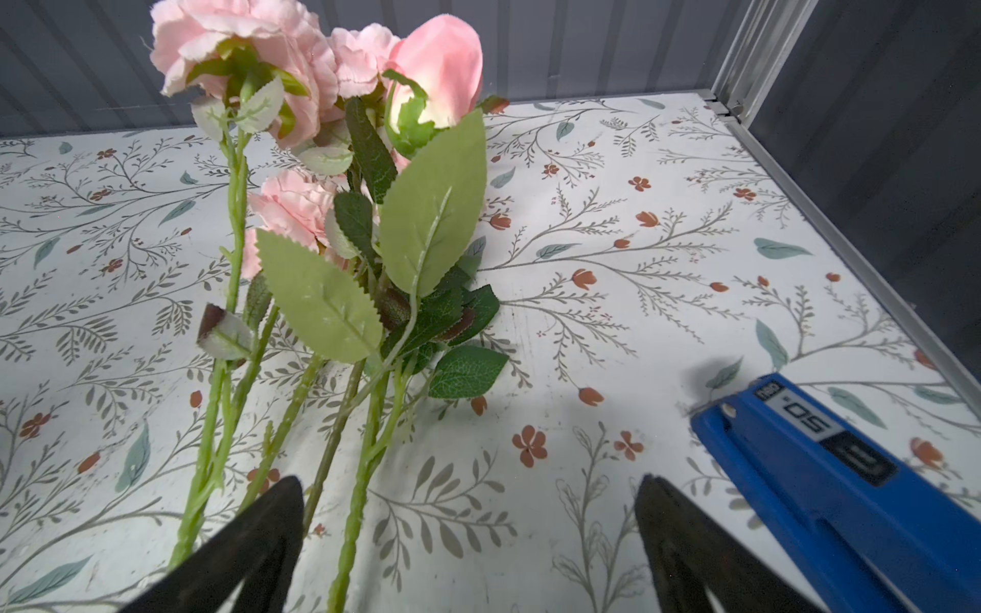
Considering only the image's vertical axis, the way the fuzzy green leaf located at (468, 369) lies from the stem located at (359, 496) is up.
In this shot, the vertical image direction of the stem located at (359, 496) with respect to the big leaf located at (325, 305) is down.
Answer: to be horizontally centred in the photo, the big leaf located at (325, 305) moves right.
